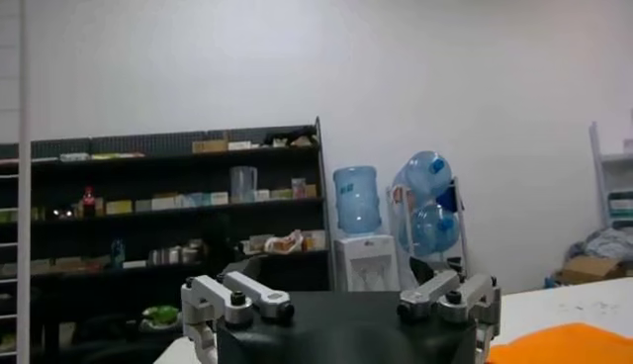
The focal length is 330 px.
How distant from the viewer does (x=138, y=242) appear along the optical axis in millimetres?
1994

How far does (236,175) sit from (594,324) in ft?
5.459

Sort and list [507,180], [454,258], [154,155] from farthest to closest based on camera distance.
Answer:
[507,180] > [454,258] > [154,155]

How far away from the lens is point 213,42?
222.1 centimetres

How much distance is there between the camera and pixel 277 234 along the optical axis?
2112 millimetres

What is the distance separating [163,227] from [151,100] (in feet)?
2.754

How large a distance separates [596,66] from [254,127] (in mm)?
2726

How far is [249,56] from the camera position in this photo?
224.0 cm

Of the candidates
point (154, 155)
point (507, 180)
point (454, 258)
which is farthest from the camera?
point (507, 180)

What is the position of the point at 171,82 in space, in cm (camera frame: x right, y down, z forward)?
(-99.1, -68.4, 216.1)

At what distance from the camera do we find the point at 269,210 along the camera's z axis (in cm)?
212.2

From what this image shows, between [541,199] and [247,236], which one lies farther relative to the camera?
[541,199]

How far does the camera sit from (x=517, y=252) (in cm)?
233.4

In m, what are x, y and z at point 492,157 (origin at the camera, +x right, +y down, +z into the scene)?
(1.271, -0.200, 2.380)

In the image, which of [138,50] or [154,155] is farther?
[138,50]

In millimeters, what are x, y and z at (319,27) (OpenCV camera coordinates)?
(3, -1130, 2319)

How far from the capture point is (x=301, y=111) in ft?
7.357

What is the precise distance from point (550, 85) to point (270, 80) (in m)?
2.144

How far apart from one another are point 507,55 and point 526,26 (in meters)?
0.311

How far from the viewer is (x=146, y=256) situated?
1986mm

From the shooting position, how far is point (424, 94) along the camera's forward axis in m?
2.362

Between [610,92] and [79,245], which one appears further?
[610,92]

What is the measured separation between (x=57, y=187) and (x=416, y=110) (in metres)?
2.417
